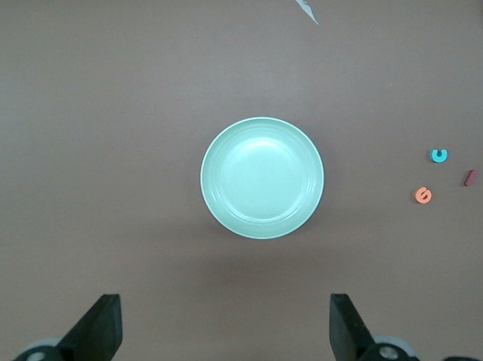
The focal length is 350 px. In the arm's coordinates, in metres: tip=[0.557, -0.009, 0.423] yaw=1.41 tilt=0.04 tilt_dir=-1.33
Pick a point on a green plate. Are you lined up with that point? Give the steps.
Green plate: at (261, 166)
Spot straight below the gripper: (253, 179)
Gap right in the image ≈ 0.014 m
Gap up in the image ≈ 0.020 m
Image right, in the arm's axes = (cos(yaw), sin(yaw)) = (cos(1.41), sin(1.41)) = (0.160, 0.987)
Image up, in the arm's axes = (-sin(yaw), cos(yaw)) = (-0.987, 0.160)
Move = gap right * image right + gap up * image up = 0.014 * (0.160, 0.987) + 0.020 * (-0.987, 0.160) = (-0.018, 0.017) m
New position = tip + move = (0.557, -0.009) + (-0.018, 0.017) = (0.539, 0.008) m
Length of the move = sqrt((-0.018)^2 + 0.017^2) = 0.025 m
Lined up (within 0.02 m)? 0.025 >= 0.02, so no
